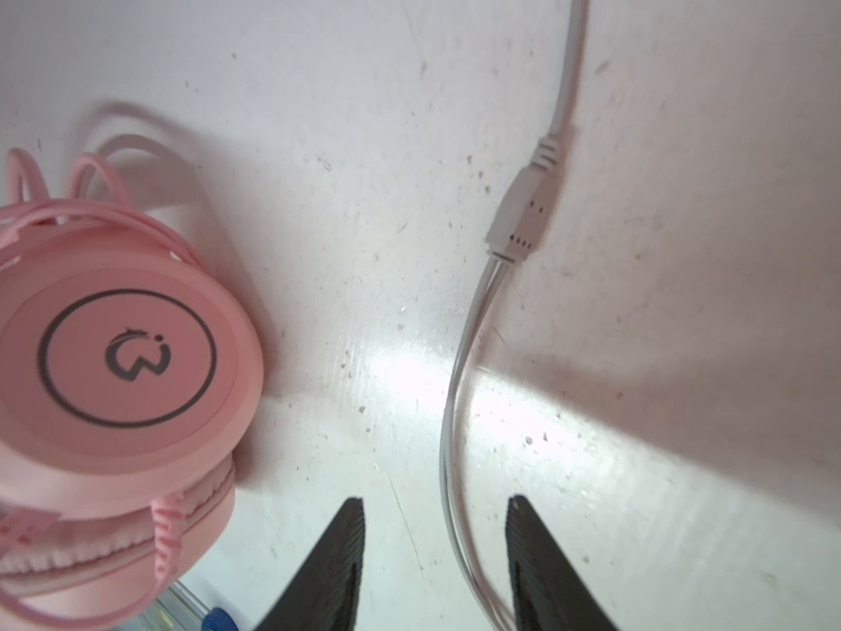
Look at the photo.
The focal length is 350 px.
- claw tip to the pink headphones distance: 129 mm.
